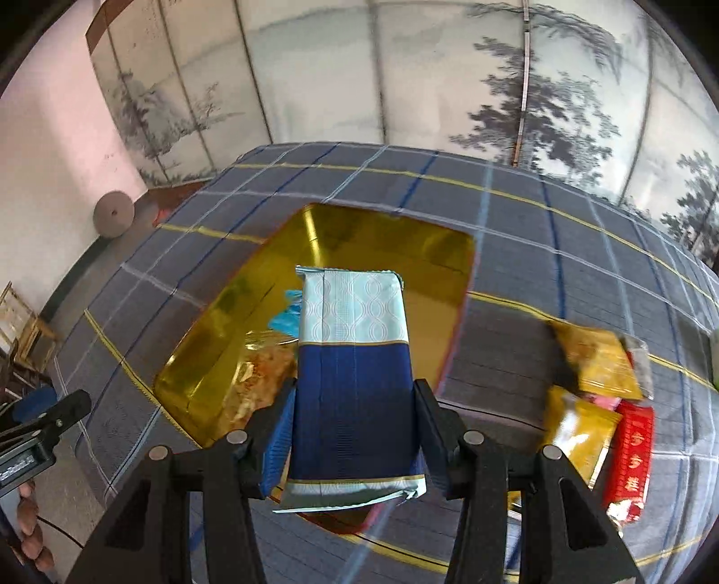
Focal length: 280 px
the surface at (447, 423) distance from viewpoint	0.084 m
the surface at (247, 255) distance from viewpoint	0.311 m
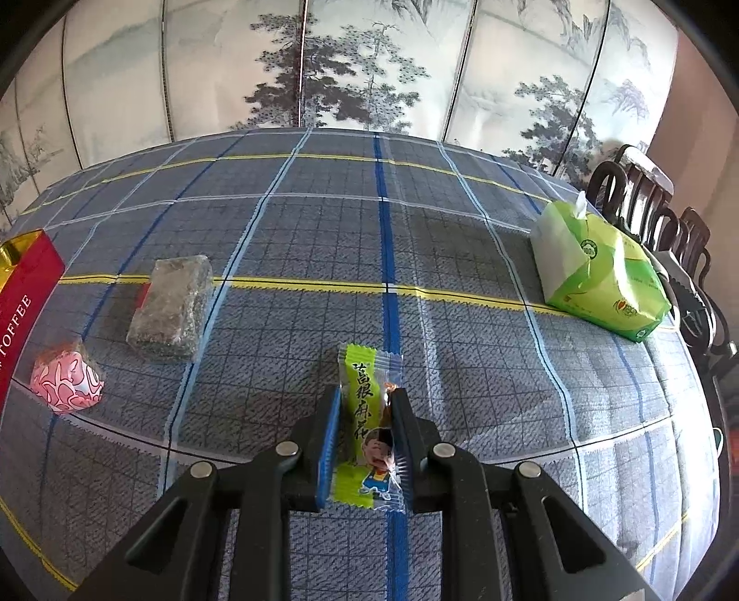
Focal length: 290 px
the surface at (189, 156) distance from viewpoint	0.300 m
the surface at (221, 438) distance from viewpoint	0.110 m
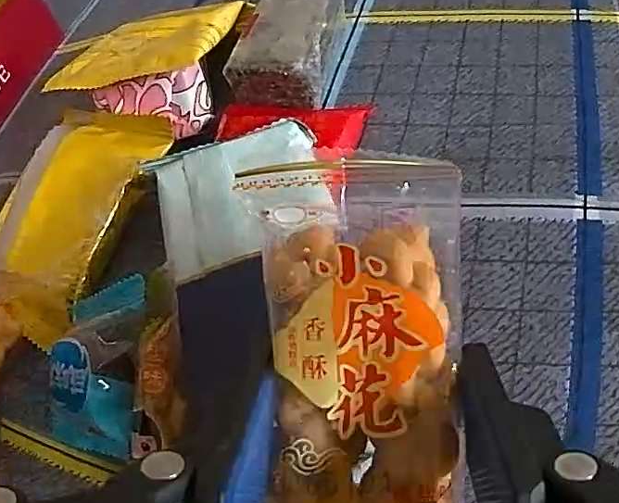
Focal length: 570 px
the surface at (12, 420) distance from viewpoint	0.189 m
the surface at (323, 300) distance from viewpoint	0.117 m
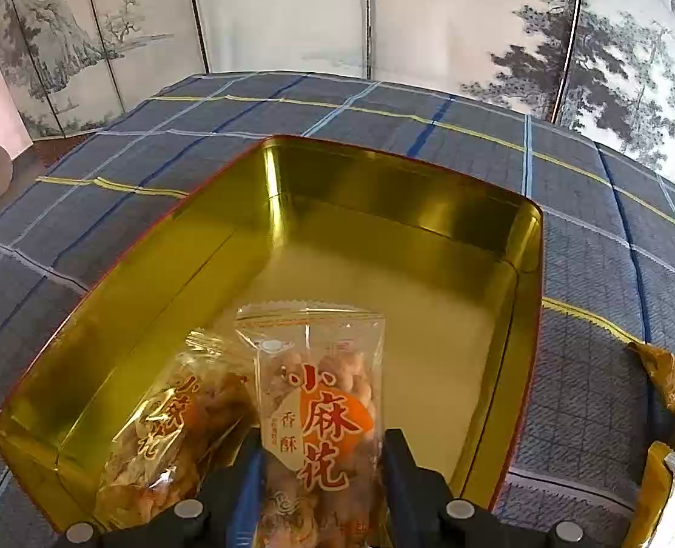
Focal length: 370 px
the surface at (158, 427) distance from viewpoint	0.123 m
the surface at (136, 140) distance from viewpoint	0.384 m
